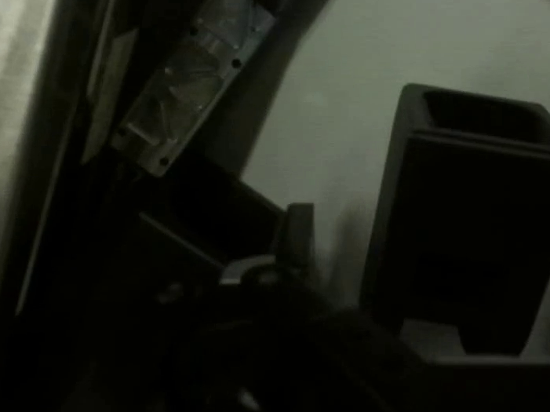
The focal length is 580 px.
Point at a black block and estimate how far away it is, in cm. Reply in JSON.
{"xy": [485, 162], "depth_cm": 14.5}
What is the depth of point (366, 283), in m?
0.183
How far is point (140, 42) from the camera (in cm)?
17.1
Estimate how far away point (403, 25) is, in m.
0.176
